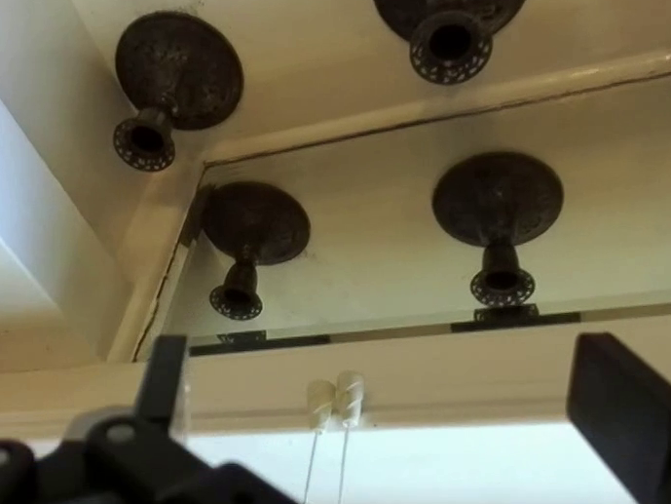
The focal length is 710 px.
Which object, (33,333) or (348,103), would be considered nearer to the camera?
(33,333)

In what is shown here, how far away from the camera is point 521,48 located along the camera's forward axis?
468 millimetres

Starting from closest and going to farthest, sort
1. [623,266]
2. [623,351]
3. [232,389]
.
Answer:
[623,351]
[232,389]
[623,266]

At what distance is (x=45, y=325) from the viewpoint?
0.381 metres

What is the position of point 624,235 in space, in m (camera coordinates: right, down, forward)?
(0.212, -0.012, 0.561)

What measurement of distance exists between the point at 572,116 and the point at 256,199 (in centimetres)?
23.4

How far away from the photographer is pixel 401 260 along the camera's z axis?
0.608 meters

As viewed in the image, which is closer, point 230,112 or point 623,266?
point 230,112

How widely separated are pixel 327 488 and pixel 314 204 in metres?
0.291

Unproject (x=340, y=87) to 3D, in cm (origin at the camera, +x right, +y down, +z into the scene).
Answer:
(0.2, -11.4, 49.9)

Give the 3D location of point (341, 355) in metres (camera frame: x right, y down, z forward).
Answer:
(0.002, 0.051, 0.354)

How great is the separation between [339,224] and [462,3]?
0.222 m

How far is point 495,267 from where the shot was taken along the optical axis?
1.620ft

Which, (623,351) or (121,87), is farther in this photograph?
(121,87)

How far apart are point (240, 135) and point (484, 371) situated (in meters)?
0.293

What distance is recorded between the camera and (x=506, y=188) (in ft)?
1.748

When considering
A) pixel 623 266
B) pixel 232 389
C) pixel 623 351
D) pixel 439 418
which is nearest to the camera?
pixel 623 351

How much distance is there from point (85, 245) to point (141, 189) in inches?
4.86

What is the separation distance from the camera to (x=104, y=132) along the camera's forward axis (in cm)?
49.0

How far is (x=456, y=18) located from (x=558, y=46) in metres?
0.121

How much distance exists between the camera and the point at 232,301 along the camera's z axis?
0.541 m

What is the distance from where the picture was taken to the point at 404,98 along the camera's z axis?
50.1 cm

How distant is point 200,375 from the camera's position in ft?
1.202
